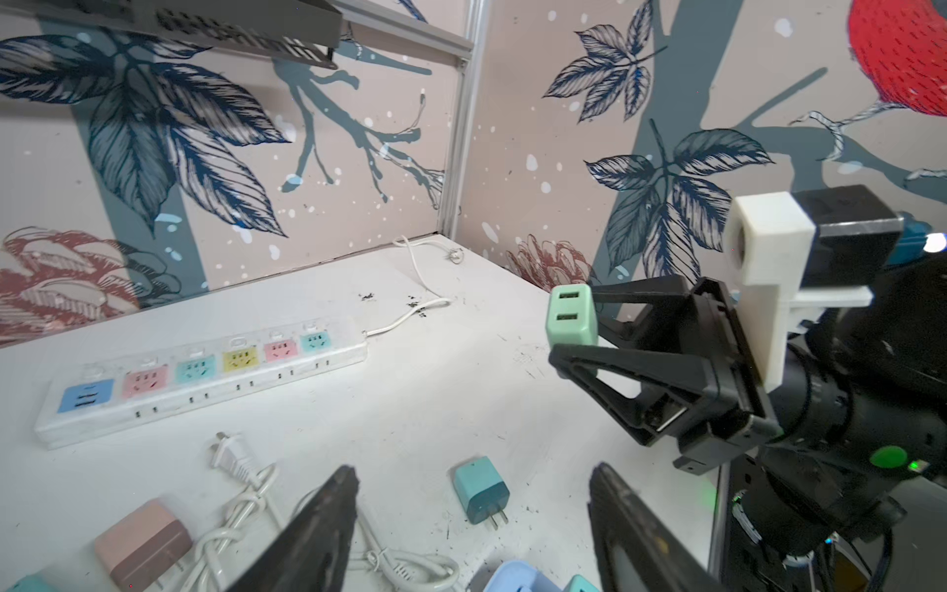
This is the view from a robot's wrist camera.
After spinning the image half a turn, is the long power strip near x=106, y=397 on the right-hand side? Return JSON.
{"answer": "yes"}
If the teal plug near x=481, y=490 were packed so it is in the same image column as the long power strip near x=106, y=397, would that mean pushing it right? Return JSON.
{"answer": "no"}
